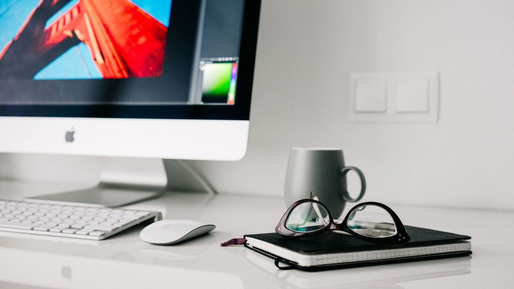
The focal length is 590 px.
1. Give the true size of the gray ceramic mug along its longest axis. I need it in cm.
It measures roughly 11.3 centimetres.
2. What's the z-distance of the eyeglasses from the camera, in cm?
62.7 centimetres from the camera.
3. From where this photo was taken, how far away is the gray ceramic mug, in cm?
It's roughly 81.3 centimetres from the lens.
